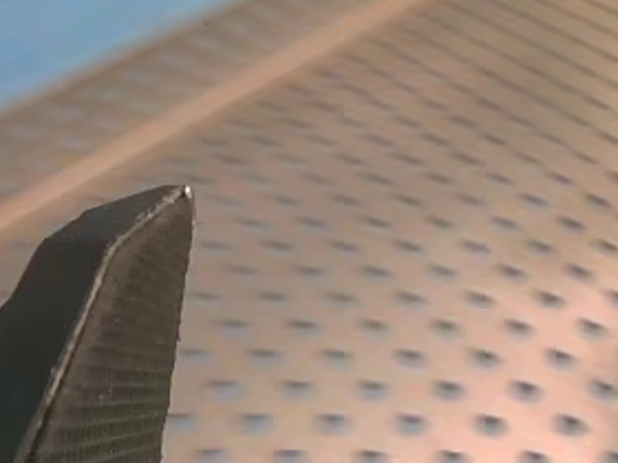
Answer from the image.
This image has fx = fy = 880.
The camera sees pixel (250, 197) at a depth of 30.8 centimetres.
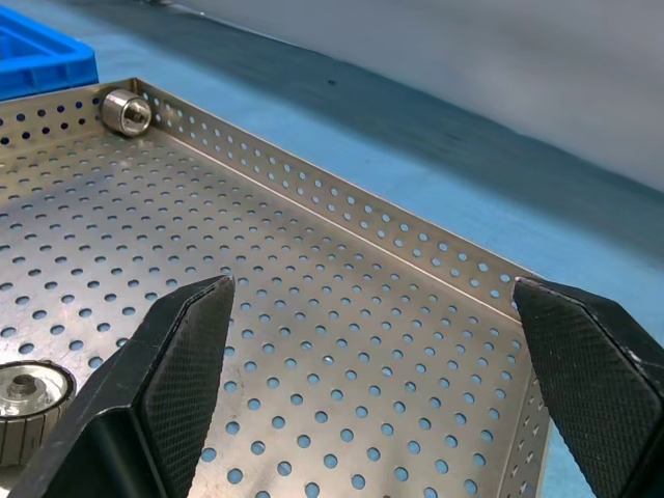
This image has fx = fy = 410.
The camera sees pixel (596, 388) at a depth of 7.0 centimetres.
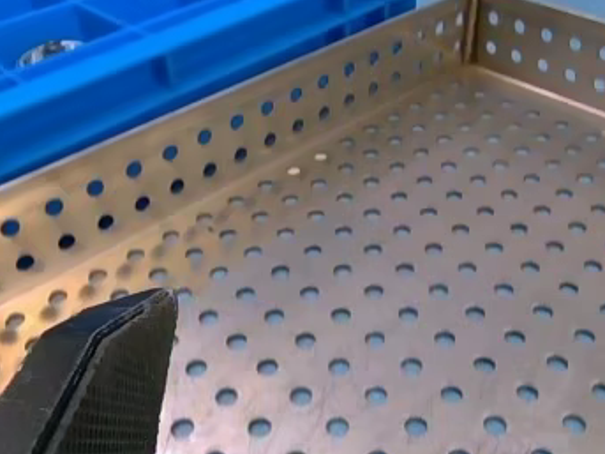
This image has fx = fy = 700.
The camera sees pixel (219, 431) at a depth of 19.2 centimetres.
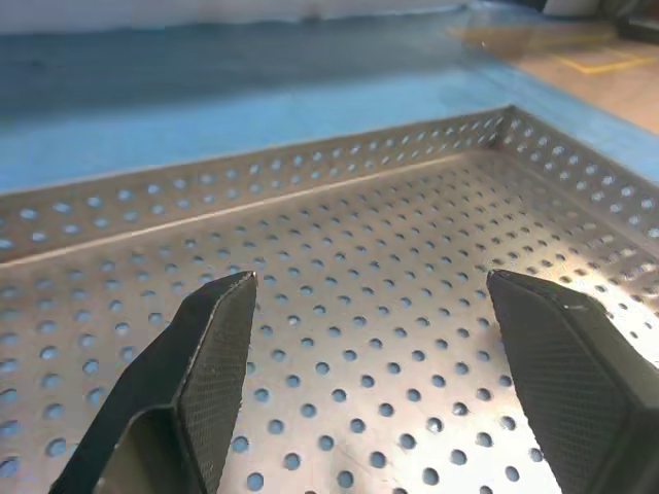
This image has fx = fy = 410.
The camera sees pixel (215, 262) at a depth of 23.6 centimetres.
